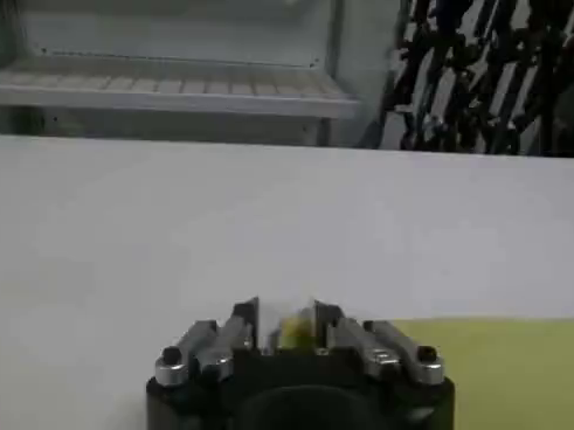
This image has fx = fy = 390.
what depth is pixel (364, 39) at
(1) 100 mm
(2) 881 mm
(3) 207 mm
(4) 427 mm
2
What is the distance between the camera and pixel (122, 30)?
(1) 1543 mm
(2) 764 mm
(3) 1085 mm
3
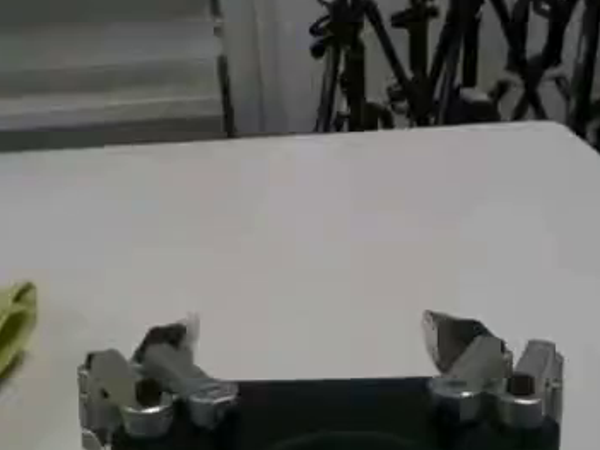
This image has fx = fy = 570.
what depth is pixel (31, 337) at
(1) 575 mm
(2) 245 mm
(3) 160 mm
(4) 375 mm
4
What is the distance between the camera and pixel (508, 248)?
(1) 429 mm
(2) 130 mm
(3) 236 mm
1
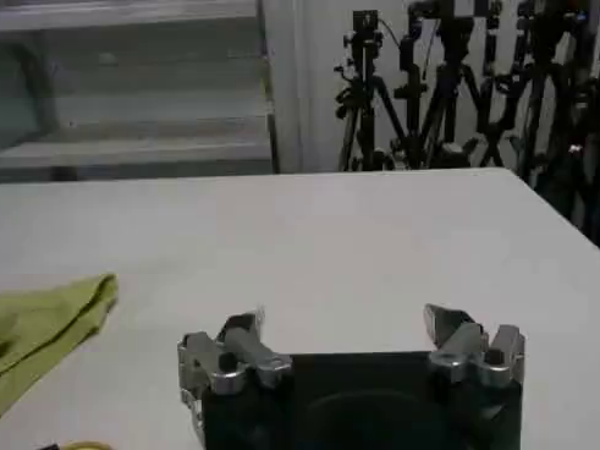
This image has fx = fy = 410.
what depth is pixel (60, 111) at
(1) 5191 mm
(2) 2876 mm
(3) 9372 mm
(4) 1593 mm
4
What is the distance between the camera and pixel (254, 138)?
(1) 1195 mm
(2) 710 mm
1
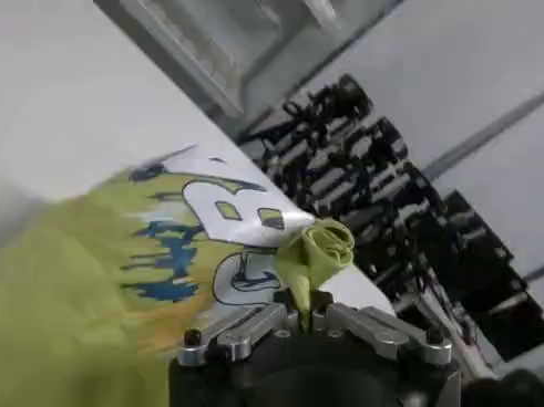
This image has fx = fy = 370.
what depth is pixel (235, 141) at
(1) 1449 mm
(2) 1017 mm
2
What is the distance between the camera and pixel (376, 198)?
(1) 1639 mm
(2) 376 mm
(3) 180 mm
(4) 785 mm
1
